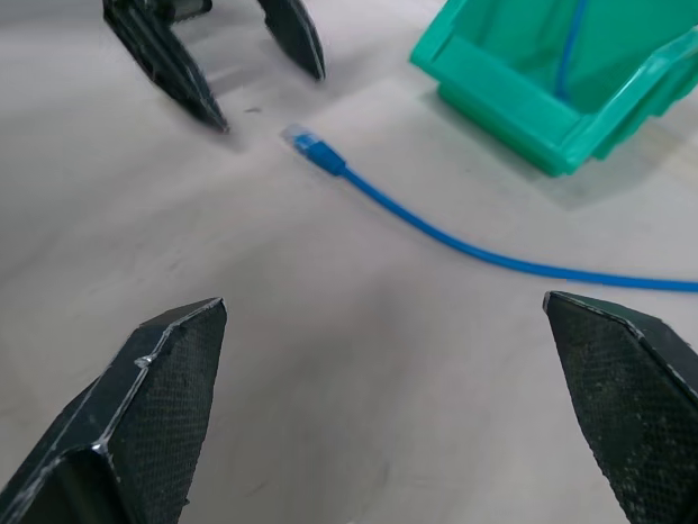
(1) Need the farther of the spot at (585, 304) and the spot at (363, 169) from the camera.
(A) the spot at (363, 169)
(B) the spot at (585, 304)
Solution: A
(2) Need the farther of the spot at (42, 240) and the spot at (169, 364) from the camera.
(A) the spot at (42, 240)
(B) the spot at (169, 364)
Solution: A
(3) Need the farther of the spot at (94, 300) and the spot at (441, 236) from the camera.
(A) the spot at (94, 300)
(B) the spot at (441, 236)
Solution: B
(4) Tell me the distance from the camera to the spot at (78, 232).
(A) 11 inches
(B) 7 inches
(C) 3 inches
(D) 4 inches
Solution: B
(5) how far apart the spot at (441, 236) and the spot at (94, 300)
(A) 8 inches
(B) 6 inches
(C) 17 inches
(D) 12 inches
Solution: B
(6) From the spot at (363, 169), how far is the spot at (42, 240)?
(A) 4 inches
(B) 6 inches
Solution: B
